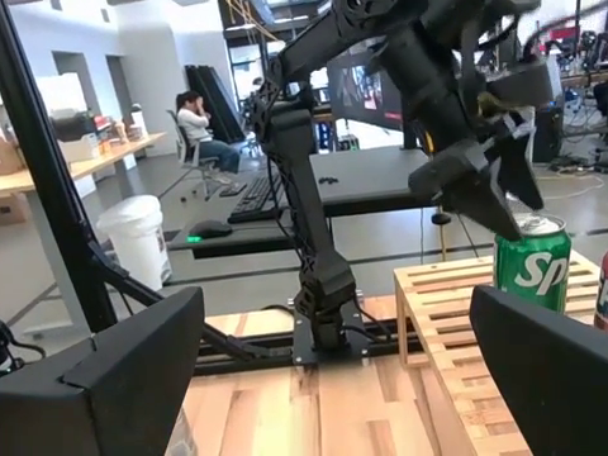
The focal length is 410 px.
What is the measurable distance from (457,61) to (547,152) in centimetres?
448.7

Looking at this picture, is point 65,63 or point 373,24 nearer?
point 373,24

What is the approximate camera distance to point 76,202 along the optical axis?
601mm

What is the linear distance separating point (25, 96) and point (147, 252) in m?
2.297

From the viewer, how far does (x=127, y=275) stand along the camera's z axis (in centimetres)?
63.4

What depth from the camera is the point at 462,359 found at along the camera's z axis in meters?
0.405

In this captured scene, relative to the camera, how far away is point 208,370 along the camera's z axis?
2.257ft

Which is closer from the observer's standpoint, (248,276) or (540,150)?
(248,276)

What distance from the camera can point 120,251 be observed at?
2.680m

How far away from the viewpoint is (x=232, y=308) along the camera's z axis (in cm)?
246.4

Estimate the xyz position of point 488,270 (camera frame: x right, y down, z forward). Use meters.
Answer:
(0.251, 0.058, 0.556)

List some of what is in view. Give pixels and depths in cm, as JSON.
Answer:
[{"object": "seated person", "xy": [195, 120], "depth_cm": 417.5}]

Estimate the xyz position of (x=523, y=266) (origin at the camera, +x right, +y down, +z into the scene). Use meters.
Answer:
(0.202, 0.036, 0.376)

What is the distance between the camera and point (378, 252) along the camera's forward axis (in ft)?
9.604

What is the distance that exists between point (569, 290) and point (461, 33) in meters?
0.342

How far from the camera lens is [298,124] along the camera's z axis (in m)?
0.589

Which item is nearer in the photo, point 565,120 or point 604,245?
point 604,245

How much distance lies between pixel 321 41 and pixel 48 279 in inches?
134.70
